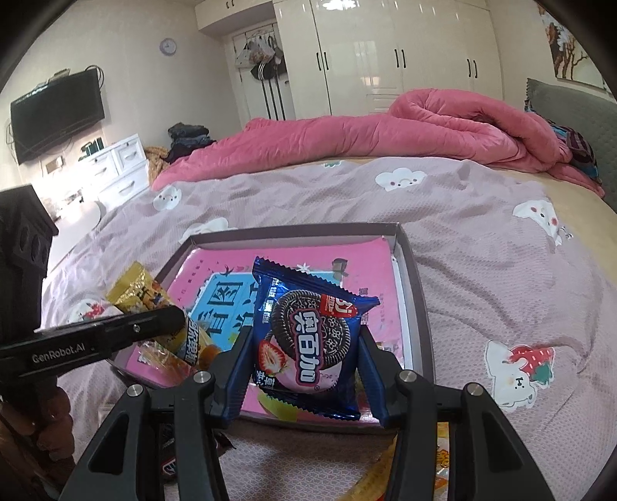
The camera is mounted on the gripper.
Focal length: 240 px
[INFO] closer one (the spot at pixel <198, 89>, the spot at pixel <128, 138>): spot at pixel <128, 138>
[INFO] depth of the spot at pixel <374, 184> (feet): 1.3
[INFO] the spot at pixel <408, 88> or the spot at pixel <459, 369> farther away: spot at pixel <408, 88>
